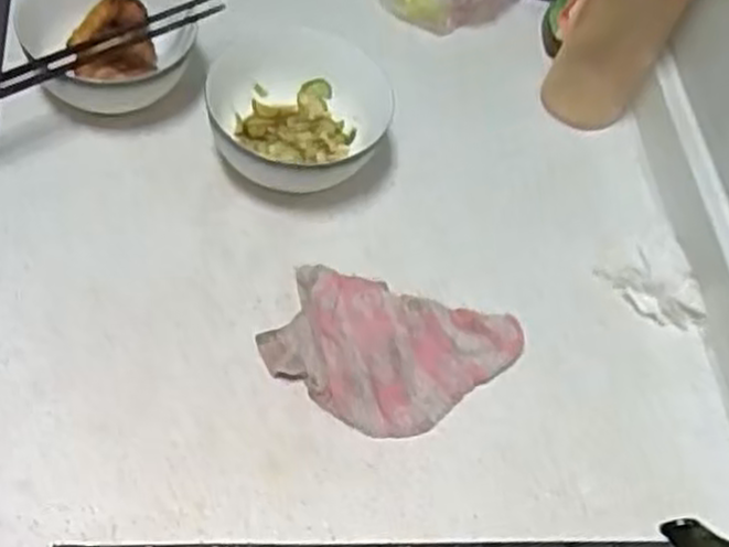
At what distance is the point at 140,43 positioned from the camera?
72.3 cm

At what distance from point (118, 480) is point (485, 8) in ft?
1.89

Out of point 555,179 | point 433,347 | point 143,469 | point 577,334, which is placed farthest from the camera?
point 555,179

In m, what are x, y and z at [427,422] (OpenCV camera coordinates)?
(0.044, 0.110, 0.627)

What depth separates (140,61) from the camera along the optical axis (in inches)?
29.15

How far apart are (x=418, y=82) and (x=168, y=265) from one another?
30.0 cm

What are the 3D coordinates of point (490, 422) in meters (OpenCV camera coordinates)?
(0.090, 0.112, 0.646)

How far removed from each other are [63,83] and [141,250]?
15.0 cm

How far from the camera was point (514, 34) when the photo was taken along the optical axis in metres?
0.91

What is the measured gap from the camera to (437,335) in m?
0.65

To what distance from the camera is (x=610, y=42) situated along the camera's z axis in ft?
2.71

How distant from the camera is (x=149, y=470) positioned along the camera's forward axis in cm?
56.6

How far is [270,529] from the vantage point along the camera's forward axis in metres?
0.55

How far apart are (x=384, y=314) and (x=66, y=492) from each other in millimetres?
269

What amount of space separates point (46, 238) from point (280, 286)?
0.19 metres

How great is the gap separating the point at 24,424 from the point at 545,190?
474 millimetres

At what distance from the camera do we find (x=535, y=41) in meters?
0.91

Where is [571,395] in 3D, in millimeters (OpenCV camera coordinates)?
(157, 98, 697)

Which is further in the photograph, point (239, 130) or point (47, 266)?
point (239, 130)

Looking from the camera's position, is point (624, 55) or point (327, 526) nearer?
point (327, 526)

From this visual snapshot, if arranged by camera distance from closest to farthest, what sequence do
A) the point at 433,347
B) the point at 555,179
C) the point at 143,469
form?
the point at 143,469 < the point at 433,347 < the point at 555,179

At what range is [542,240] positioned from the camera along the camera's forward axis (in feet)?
2.42

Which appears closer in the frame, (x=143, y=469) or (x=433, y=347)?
(x=143, y=469)
